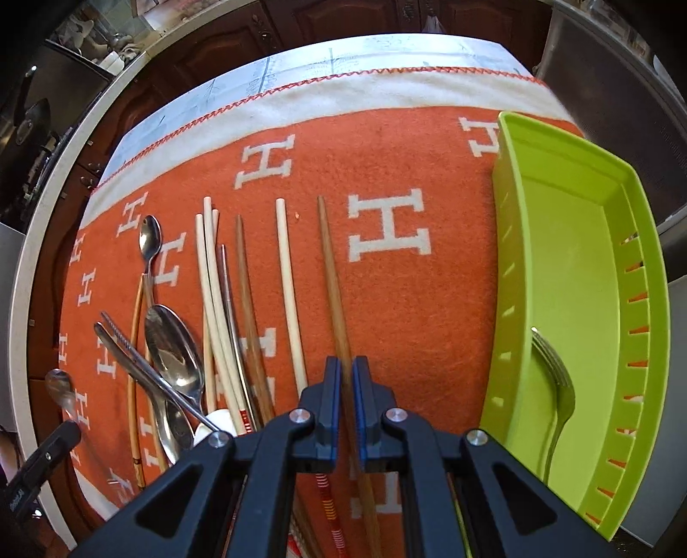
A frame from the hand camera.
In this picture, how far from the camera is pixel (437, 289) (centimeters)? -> The camera is 13.1 cm from pixel (437, 289).
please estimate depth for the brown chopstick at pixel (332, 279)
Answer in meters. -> About 0.141 m from the camera.
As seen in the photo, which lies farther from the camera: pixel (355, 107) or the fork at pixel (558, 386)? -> Pixel (355, 107) is further away.
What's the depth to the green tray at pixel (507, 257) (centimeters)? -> Roughly 11.0 cm.
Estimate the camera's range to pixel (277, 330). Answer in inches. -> About 5.6 in from the camera.
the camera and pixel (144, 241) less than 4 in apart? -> no
